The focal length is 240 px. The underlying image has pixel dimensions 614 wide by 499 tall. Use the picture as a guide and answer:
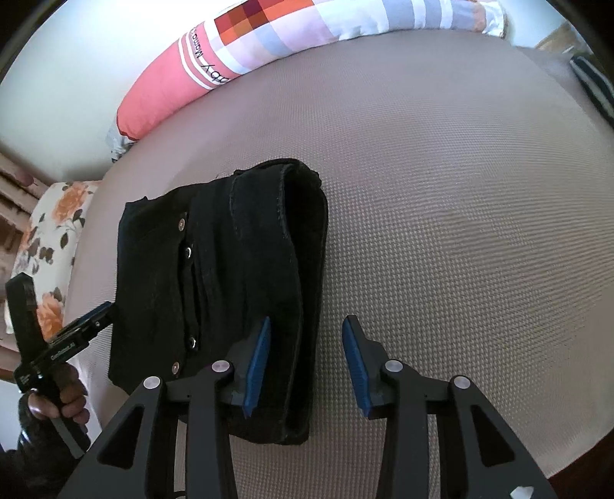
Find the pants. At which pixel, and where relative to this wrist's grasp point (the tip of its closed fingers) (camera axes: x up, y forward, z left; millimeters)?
[230,287], offset (20, 8, 46)

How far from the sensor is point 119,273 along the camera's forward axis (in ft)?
0.688

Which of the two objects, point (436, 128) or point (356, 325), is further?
point (436, 128)

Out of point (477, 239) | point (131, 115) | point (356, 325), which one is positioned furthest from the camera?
point (131, 115)

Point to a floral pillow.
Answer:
(49, 245)

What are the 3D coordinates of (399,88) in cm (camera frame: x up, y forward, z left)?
(19.4, 19.7, -10.5)

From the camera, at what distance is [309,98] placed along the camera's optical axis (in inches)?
9.43

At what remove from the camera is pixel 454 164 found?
5.93 inches

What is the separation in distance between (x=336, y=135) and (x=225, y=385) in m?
0.217

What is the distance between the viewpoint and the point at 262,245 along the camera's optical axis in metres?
0.124

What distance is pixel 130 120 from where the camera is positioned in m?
0.396

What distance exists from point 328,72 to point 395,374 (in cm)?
35.1

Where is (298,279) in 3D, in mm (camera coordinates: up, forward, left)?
(-9, 120, 4)

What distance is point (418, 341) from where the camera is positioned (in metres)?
0.126

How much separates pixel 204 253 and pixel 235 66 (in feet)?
1.301

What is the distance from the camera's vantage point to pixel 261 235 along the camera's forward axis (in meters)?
0.124

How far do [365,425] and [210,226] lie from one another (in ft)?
0.536

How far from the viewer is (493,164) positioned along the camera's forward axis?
13.7 centimetres

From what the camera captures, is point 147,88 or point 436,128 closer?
point 436,128
